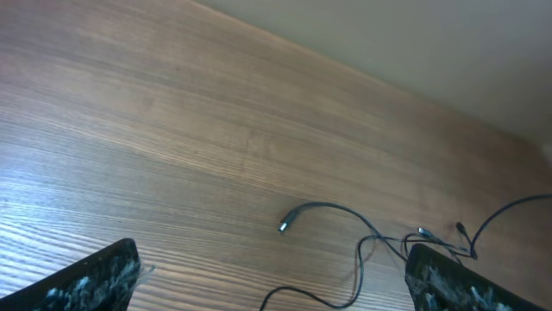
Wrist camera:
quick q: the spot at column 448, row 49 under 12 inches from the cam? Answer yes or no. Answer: no
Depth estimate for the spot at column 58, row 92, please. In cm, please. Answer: I'd say 38.9 centimetres.
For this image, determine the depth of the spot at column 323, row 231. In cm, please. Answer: 44.3 centimetres from the camera.
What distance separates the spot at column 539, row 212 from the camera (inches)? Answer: It's about 27.5 inches away.
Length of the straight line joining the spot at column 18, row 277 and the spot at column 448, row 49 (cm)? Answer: They're about 84.5 centimetres apart.
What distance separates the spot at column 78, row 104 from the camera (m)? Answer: It's about 0.390 metres away.
